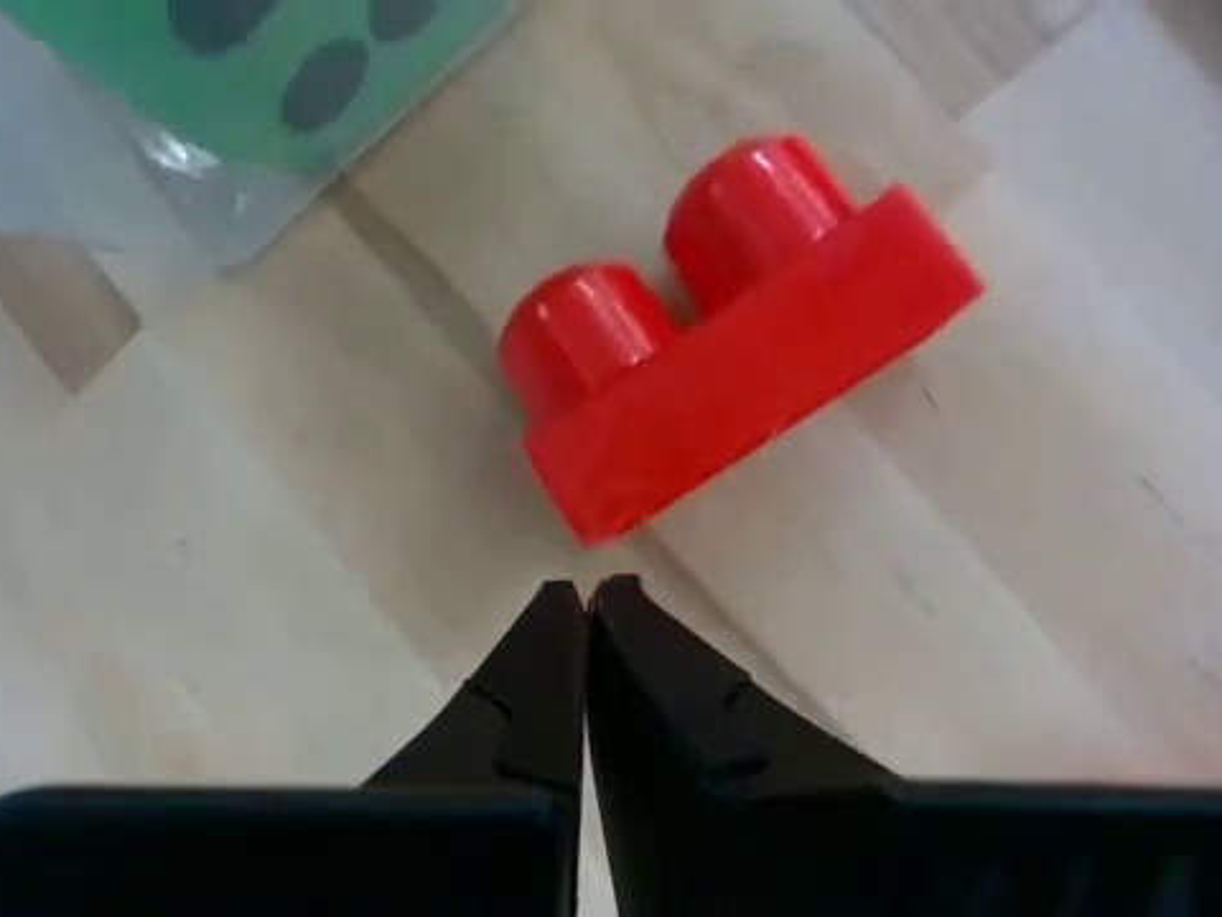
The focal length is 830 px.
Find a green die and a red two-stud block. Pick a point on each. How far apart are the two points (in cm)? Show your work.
Green die: at (273, 77), depth ≈ 11.4 cm
Red two-stud block: at (828, 281), depth ≈ 11.1 cm
Gap across the image ≈ 8.1 cm
Depth gap = 11.4 - 11.1 = 0.3 cm
Total distance = √(gap across the image² + depth gap²) = √(8.1² + 0.3²) = 8.1 cm
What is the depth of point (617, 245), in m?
0.146
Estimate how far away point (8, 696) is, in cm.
17.5
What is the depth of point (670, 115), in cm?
14.4
